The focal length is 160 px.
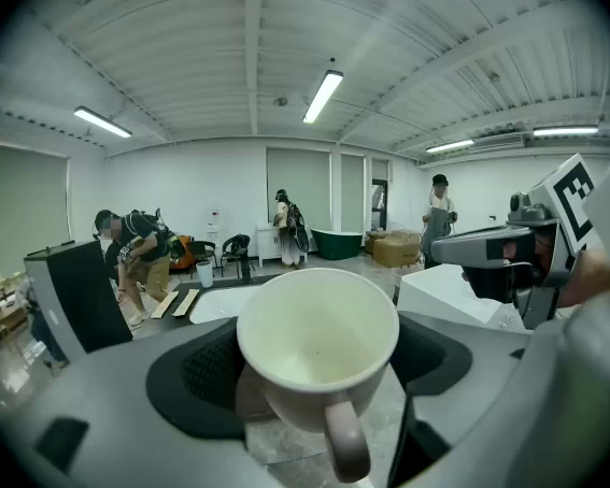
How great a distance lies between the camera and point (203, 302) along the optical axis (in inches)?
25.38

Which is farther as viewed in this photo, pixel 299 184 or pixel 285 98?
pixel 299 184

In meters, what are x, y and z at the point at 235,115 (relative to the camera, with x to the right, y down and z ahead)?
(-1.256, -2.253, 2.286)

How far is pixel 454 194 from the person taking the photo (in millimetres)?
3413

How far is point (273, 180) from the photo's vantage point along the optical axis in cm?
338.3

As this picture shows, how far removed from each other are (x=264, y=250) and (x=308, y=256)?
1.055m

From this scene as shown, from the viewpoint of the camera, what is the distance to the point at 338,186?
12.153 feet

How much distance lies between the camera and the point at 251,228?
3.348m

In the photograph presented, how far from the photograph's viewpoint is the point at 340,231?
3.931 m

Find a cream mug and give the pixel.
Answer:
[320, 344]

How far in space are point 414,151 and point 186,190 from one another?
5907mm

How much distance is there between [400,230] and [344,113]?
100.02 inches

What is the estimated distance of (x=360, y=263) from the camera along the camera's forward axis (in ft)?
10.299

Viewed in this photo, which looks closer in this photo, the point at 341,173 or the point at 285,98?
the point at 285,98

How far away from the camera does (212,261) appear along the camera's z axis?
3006 millimetres

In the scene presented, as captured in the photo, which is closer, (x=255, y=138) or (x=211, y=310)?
(x=211, y=310)

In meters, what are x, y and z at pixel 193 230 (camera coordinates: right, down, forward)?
(-2.298, -0.263, 2.980)

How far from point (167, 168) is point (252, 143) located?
184.5 centimetres
